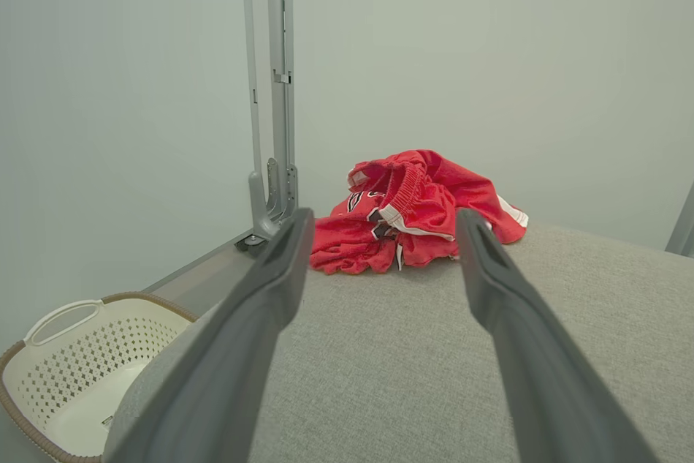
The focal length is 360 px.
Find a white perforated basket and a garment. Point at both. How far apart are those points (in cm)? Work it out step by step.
White perforated basket: at (63, 377), depth ≈ 58.2 cm
Garment: at (391, 221), depth ≈ 36.7 cm
Difference across the image ≈ 61.1 cm
Depth difference = 58.2 - 36.7 = 21.5 cm
Straight-line distance = sqrt(difference across the image^2 + depth difference^2) = sqrt(61.1^2 + 21.5^2) = 64.8 cm
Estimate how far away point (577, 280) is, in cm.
39.2
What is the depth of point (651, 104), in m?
0.683
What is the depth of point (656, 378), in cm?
27.9
